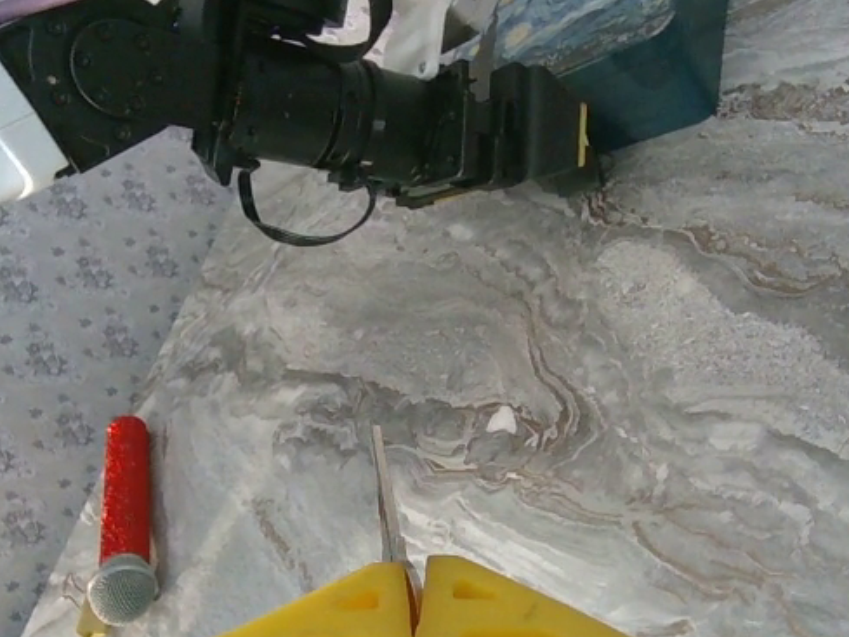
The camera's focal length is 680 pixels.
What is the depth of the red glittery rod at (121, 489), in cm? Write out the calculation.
True size: about 3.9 cm
Endpoints: (104, 489), (149, 491)
Size in pixels = sqrt((149 - 104)^2 + (491 - 489)^2) = 45 px
Depth = focal length * true size / size in pixels = 680 * 3.9 / 45 = 58.9 cm
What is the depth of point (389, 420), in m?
0.47
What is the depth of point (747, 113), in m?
0.40
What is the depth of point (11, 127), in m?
0.25
